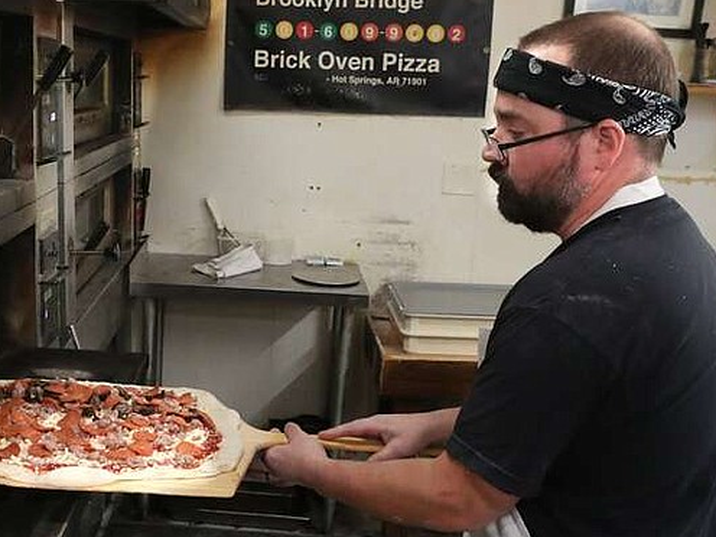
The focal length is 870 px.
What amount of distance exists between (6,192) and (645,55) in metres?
1.24

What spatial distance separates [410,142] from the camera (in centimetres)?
351

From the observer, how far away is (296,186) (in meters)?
3.52

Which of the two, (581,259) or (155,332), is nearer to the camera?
(581,259)

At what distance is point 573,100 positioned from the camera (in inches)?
55.2

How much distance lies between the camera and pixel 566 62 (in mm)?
1423

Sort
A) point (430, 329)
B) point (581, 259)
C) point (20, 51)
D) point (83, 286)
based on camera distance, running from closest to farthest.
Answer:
point (581, 259) < point (20, 51) < point (83, 286) < point (430, 329)

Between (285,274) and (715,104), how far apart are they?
1.81 metres

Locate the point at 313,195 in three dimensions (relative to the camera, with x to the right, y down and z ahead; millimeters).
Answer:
(-180, -295, 3531)

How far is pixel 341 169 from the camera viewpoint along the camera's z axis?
138 inches

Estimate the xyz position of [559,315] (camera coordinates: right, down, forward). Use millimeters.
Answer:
(286, 67, 1276)

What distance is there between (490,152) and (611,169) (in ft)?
0.68

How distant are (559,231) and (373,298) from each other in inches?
84.7

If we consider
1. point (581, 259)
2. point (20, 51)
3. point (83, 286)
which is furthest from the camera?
point (83, 286)

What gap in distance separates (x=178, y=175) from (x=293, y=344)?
0.85 m

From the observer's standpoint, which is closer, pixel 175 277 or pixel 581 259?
pixel 581 259

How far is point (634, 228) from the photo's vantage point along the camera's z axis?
1363 mm

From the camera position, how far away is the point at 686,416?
51.6 inches

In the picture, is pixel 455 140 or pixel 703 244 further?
pixel 455 140

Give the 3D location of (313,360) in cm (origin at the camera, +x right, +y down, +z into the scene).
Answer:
(-19, 39, 369)

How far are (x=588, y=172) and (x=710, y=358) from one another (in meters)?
0.34

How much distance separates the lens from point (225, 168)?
3489 millimetres

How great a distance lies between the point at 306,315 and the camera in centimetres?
364
